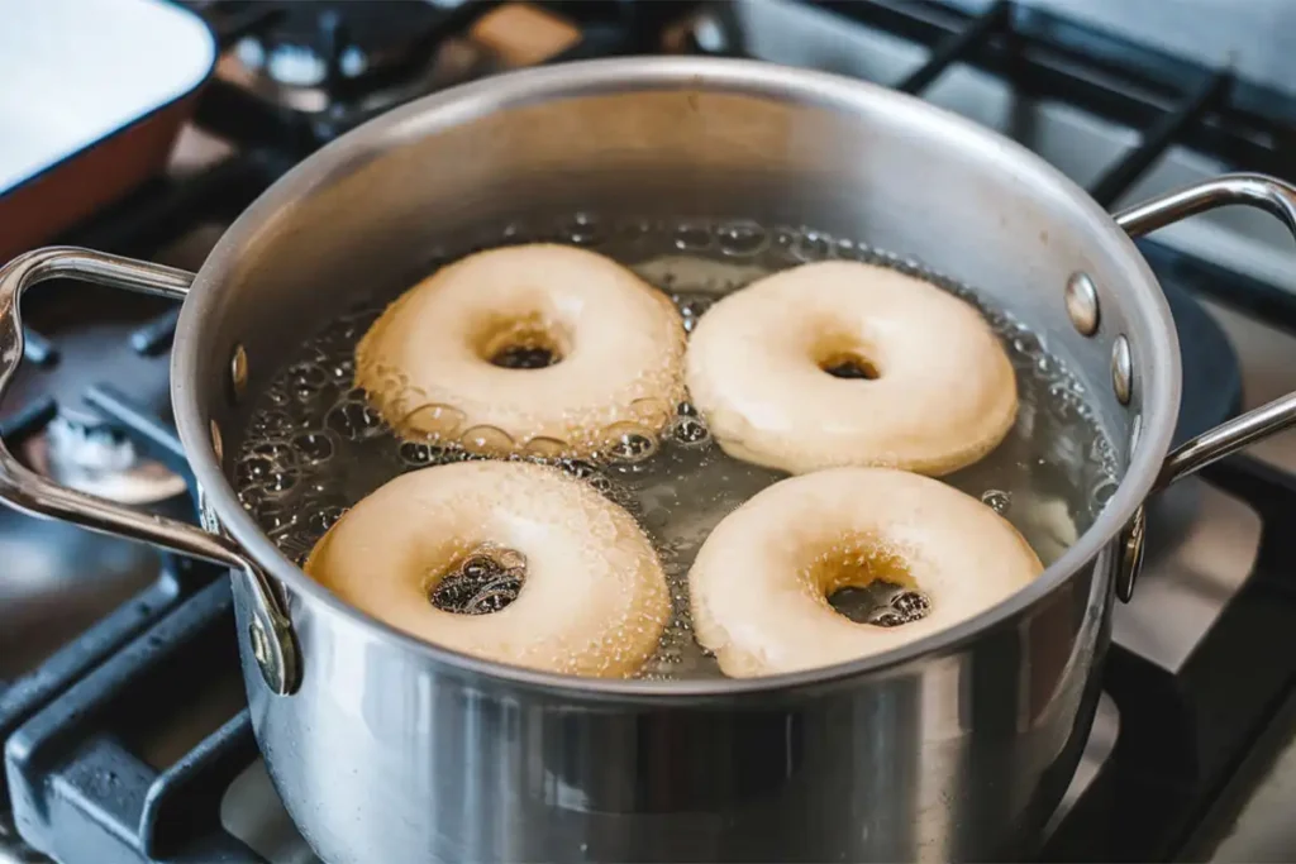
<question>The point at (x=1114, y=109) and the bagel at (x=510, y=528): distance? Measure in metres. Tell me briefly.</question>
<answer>From the point at (x=1114, y=109) to the bagel at (x=510, y=528) it is 0.308 metres.</answer>
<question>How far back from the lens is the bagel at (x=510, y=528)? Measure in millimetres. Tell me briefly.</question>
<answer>The bagel at (x=510, y=528) sits 586 millimetres from the camera.</answer>
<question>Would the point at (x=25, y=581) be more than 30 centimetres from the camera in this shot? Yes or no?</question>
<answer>yes</answer>
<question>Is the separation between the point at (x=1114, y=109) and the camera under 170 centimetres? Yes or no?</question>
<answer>yes</answer>
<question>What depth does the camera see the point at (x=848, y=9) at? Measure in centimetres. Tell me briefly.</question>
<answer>The depth of the point at (x=848, y=9) is 81.6 centimetres.</answer>
